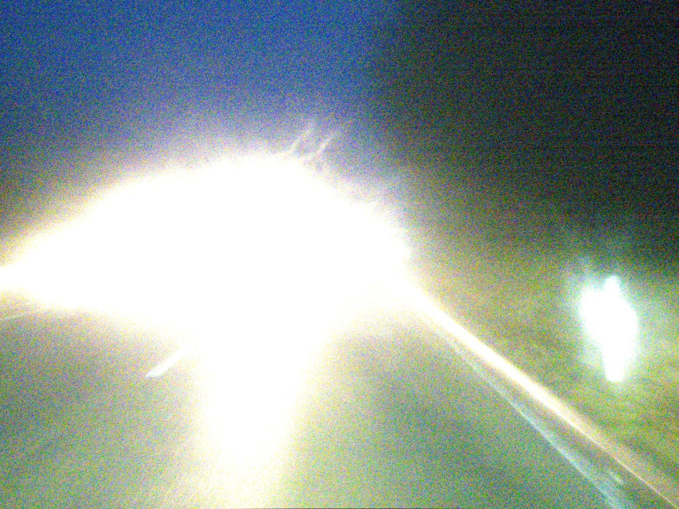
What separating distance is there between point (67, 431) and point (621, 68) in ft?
71.3

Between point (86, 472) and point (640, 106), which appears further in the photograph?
point (640, 106)

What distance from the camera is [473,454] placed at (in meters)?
9.88

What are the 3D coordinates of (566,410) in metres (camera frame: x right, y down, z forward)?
(2.00, 1.37, 12.82)

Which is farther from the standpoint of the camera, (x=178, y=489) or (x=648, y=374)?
(x=648, y=374)

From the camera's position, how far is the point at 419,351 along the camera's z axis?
18.1m

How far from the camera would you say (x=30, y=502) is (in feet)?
26.4

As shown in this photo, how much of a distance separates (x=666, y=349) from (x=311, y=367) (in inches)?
174

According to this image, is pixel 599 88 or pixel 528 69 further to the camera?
pixel 528 69

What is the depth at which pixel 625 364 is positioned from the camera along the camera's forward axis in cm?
1298

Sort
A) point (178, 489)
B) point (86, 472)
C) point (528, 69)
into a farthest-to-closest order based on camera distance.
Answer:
point (528, 69), point (86, 472), point (178, 489)

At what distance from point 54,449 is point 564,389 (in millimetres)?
5062

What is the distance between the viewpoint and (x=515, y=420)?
466 inches

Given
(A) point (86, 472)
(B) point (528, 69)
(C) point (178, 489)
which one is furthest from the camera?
(B) point (528, 69)

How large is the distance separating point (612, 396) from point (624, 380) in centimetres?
72

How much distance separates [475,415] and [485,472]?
8.03 feet

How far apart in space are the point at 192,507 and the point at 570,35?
86.2 ft

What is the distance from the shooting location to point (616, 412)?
445 inches

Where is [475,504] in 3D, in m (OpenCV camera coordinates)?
(0.76, 1.39, 8.15)

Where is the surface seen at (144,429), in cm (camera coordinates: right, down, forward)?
(-146, 131, 1095)

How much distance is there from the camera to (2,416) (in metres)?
11.6

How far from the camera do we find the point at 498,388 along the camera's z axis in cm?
1411

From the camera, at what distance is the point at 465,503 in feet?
27.2
